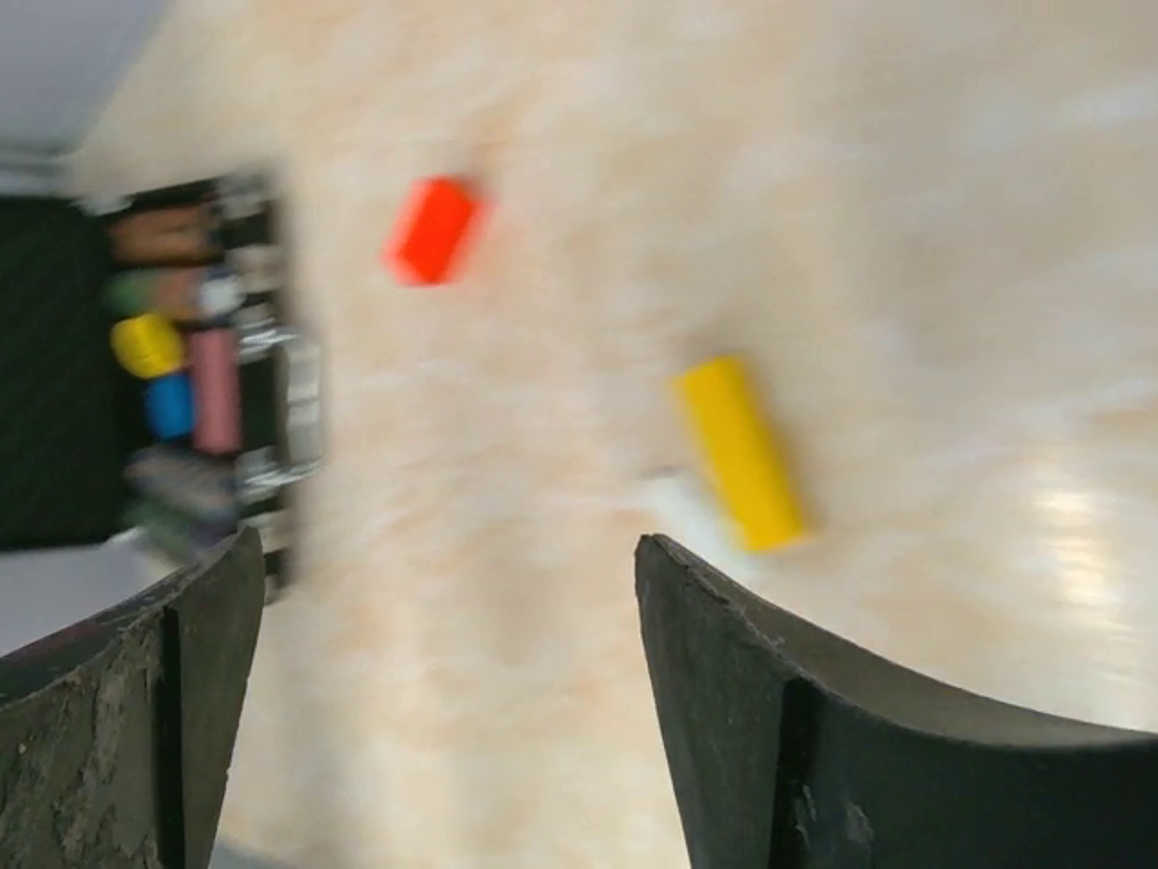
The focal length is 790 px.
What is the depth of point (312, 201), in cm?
50.4
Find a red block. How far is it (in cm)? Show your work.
Position in the image: (444, 207)
Opposite edges: (411, 283), (455, 180)
Size in pixels = √((455 − 411)² + (283 − 180)²) = 112 px
Real size ≈ 5.6 cm
Depth = focal length × real size ÷ size in pixels = 790 × 5.6 ÷ 112 = 39.5 cm
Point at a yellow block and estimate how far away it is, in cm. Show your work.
Position in the image: (731, 433)
Opposite edges: (706, 365), (777, 547)
Size in pixels = √((777 − 706)² + (547 − 365)²) = 195 px
Real size ≈ 7.4 cm
Depth = focal length × real size ÷ size in pixels = 790 × 7.4 ÷ 195 = 30.0 cm
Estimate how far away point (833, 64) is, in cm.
27.1
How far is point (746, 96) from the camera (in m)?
0.294
